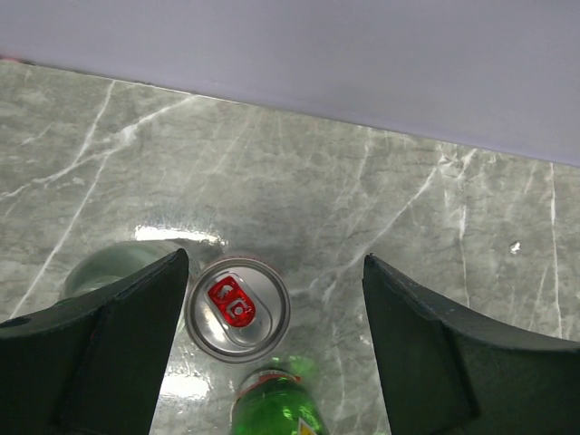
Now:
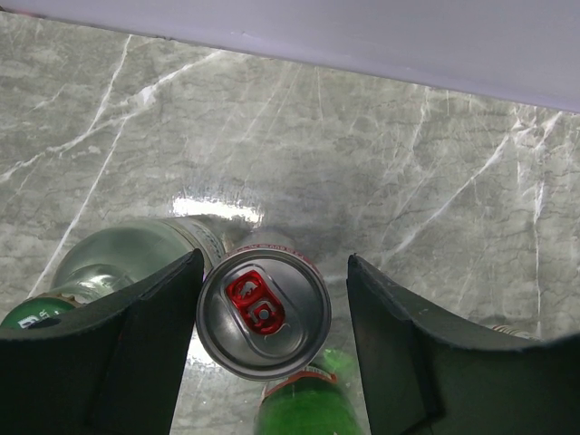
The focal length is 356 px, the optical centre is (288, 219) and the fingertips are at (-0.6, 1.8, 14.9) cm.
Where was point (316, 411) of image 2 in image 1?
[285, 407]
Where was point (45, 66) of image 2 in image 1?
[34, 107]
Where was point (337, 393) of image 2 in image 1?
[303, 392]
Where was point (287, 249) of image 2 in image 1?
[258, 261]
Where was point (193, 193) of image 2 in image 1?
[170, 219]
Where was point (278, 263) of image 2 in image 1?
[251, 270]
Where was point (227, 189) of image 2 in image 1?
[201, 215]
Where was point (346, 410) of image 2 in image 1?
[312, 407]
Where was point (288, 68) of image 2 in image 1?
[253, 111]
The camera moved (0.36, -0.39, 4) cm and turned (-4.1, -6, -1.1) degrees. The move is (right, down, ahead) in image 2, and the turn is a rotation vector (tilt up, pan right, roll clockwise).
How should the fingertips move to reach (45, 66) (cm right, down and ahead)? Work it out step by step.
Match in image 1: (34, 107)
Lens distortion: small
With the camera's turn undone = (34, 107) rotated by (4.1, 6, 1.1) degrees = (83, 82)
Shift in x = 83 − 45 = 38 px
Pixels from centre = 83 − 288 = -205 px
Depth = (focal length × move right − pixels from centre × move ahead) ÷ shift = (356 × 0.36 − (-205) × 4) ÷ 38 = (128.16 − (-820)) ÷ 38 = 948.16 ÷ 38 = 25.0 cm
Right of the camera ≈ -17.4 cm
Down from the camera ≈ -10.9 cm
From the fingertips = (right, down, depth) − fingertips = (-17.4, -10.9, 25.0) − (-0.6, 1.8, 14.9) = (-16.8, -12.7, 10.1) cm
Is that point where the fingertips would close? no
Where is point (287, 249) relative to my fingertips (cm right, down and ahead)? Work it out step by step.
Match in image 1: (258, 261)
Lens distortion: small
With the camera's turn undone = (258, 261) rotated by (4.1, 6, 1.1) degrees = (295, 235)
Shift in y = 235 − 249 = -14 px
Pixels from centre = 235 − 219 = 16 px
Depth = (focal length × move down − pixels from centre × move ahead) ÷ shift = (356 × (-0.39) − 16 × 4) ÷ (-14) = (-138.84 − 64) ÷ (-14) = -202.84 ÷ (-14) = 14.5 cm
Right of the camera = (x − centre x) × depth ÷ focal length = (287 − 288) × 14.5 ÷ 356 = 0.0 cm
Down from the camera = (y − centre y) × depth ÷ focal length = (249 − 219) × 14.5 ÷ 356 = 1.2 cm
From the fingertips = (right, down, depth) − fingertips = (0.0, 1.2, 14.5) − (-0.6, 1.8, 14.9) = (0.6, -0.6, -0.4) cm
Is that point where the fingertips would close? yes
